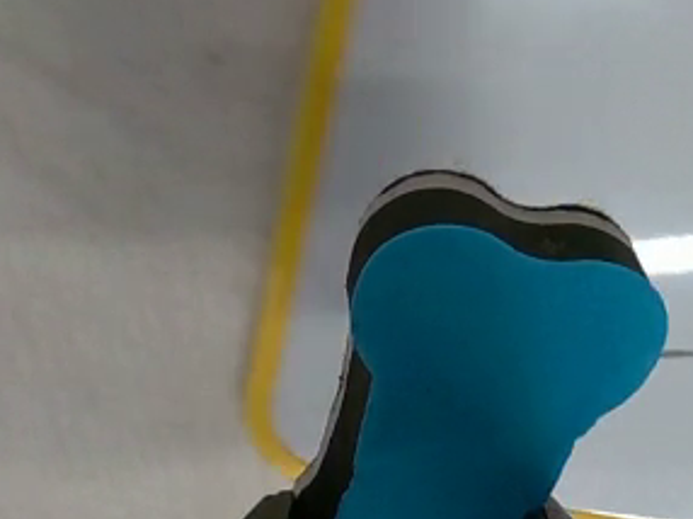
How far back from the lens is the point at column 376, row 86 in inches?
~7.1 in.
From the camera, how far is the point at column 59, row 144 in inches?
~7.3 in.
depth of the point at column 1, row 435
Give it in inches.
~8.3 in.
